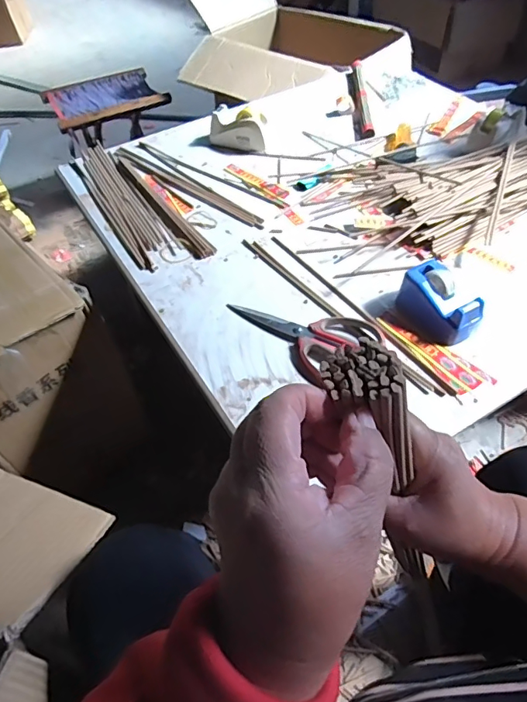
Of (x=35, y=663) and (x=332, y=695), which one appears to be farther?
(x=35, y=663)

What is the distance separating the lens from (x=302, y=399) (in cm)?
19.8

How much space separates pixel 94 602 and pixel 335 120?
893mm

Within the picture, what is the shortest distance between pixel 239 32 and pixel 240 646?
142.5 centimetres

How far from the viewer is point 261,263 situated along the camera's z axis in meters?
0.69

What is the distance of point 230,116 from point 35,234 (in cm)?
86.0

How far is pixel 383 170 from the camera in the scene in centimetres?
80.3

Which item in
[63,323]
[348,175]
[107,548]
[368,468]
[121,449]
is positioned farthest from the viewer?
[121,449]

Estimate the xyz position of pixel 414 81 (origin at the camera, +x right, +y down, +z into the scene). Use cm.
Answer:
(31.6, -56.5, 101.9)

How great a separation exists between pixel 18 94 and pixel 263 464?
2.47 meters

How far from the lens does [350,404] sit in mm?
202

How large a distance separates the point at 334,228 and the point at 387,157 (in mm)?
184

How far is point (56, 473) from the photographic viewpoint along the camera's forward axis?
0.84 meters

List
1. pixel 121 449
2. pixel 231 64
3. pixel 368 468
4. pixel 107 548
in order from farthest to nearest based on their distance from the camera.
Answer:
pixel 231 64 → pixel 121 449 → pixel 107 548 → pixel 368 468

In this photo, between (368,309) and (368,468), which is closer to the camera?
(368,468)

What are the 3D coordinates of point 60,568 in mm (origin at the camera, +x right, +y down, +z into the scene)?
(-206, 221, 480)

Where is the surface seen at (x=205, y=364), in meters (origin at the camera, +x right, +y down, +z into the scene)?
(-0.070, 0.017, 0.578)

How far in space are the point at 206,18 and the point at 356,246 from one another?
3.153 feet

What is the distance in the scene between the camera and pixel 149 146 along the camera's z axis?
2.963 feet

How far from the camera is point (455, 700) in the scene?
8.82 inches

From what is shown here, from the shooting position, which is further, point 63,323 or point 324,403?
point 63,323

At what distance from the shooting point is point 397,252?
2.260 feet

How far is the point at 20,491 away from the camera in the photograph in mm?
555
